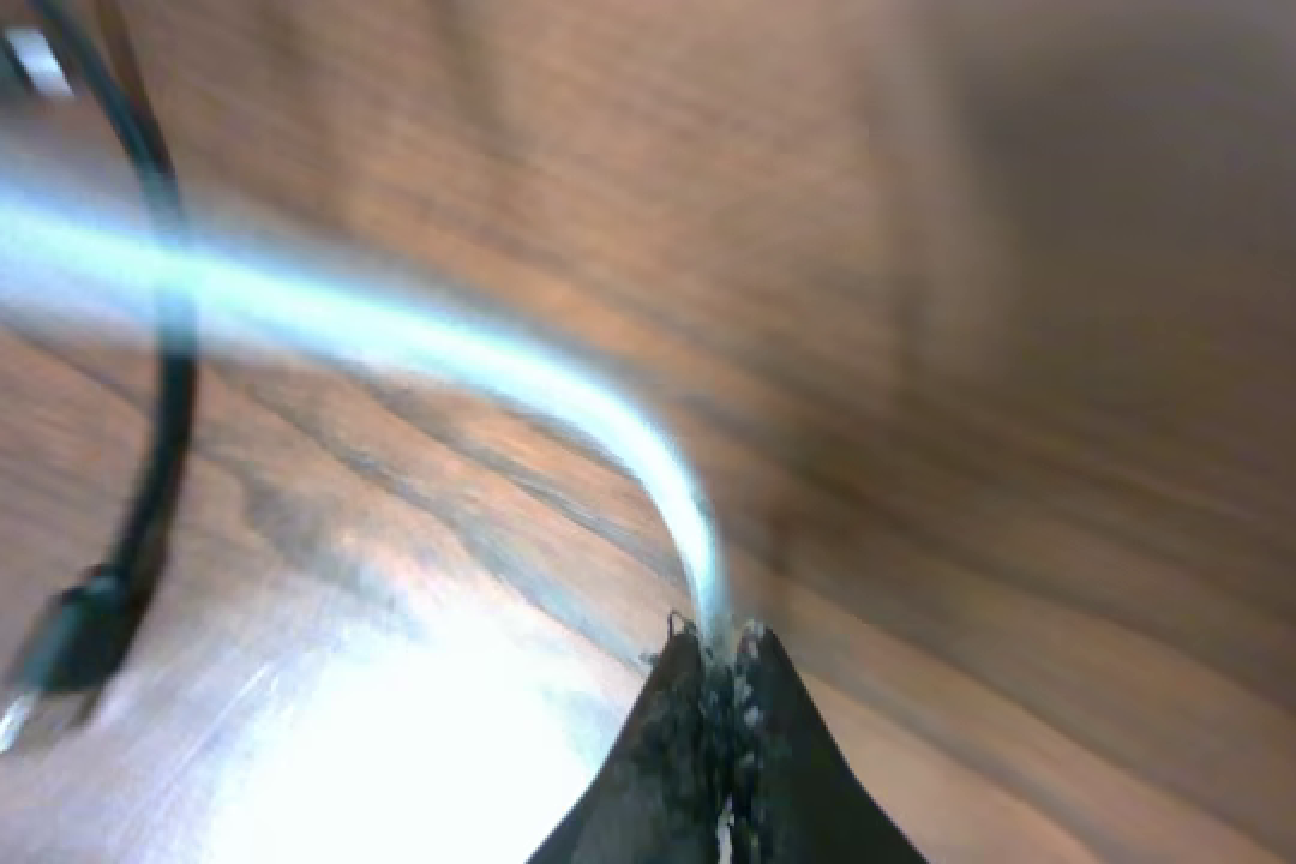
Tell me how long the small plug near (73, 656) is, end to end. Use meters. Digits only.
0.037
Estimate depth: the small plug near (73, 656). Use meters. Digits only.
0.148
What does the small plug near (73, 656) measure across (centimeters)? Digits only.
1.8
